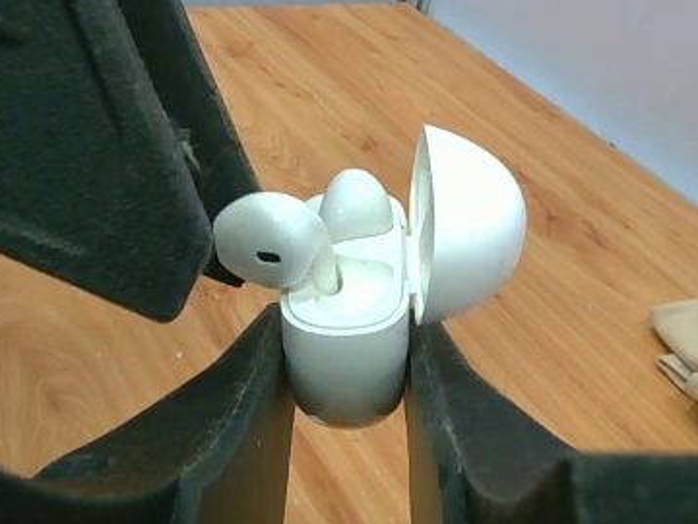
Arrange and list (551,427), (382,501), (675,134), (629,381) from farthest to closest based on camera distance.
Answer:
1. (675,134)
2. (629,381)
3. (551,427)
4. (382,501)

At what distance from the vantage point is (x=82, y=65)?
88 millimetres

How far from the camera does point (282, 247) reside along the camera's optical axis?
4.36 inches

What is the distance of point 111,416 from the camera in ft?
1.196

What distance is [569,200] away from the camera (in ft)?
1.986

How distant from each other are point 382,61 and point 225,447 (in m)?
0.716

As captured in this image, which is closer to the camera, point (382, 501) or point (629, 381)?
point (382, 501)

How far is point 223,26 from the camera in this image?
754 millimetres

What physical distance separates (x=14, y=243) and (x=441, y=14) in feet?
2.924

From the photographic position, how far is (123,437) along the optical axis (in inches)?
3.38

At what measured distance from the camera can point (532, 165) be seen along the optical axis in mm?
643

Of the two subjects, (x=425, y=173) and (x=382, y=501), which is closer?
(x=425, y=173)

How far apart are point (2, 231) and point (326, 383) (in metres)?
0.051

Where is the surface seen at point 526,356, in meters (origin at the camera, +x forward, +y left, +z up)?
(0.450, -0.107, -0.056)

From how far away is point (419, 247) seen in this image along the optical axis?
0.404 feet

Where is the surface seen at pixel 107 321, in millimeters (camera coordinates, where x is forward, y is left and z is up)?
(412, 129, -31)

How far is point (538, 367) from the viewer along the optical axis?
1.459ft

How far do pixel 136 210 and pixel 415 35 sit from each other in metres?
0.790

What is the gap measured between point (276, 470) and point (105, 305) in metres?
0.333

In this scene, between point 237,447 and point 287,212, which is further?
point 287,212

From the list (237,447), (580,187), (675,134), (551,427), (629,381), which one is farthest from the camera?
(675,134)

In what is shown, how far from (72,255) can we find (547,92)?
0.769 meters

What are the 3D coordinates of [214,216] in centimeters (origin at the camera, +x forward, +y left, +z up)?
(12.9, 2.3, 0.8)
